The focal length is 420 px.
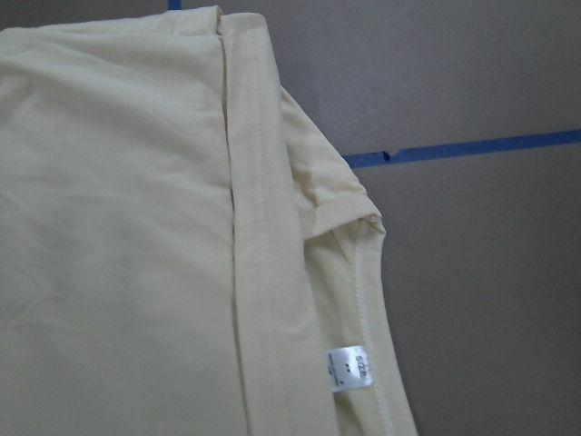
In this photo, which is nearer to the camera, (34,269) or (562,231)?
(34,269)

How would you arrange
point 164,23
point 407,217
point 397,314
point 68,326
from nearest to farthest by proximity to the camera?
point 68,326, point 397,314, point 407,217, point 164,23

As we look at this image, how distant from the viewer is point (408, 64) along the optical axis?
30.7 centimetres

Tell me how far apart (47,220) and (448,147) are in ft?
0.82

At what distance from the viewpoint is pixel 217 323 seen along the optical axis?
221 millimetres

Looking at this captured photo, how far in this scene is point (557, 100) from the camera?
11.88 inches

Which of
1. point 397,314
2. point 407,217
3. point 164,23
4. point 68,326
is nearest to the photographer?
point 68,326

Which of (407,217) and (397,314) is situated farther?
(407,217)

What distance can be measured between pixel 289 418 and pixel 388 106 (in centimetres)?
20.7

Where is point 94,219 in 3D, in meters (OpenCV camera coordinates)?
(-0.110, 0.002, 0.234)

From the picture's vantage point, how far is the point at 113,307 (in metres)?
0.22

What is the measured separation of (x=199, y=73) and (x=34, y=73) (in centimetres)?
9.9

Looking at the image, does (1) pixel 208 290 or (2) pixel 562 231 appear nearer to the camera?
(1) pixel 208 290

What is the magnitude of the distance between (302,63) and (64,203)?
0.601 ft

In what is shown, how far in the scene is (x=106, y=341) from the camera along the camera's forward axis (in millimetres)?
212

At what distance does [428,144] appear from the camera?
0.921 feet

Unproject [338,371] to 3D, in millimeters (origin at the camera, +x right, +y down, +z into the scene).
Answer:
(24, 79, 216)

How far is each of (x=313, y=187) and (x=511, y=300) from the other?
0.13 m

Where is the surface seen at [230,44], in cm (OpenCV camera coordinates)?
(-4.0, -11.3, 27.6)

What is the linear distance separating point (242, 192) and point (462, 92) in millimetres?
177

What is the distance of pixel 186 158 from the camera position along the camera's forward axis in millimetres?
257

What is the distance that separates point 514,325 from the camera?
0.24 meters

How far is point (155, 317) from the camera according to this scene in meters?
0.22
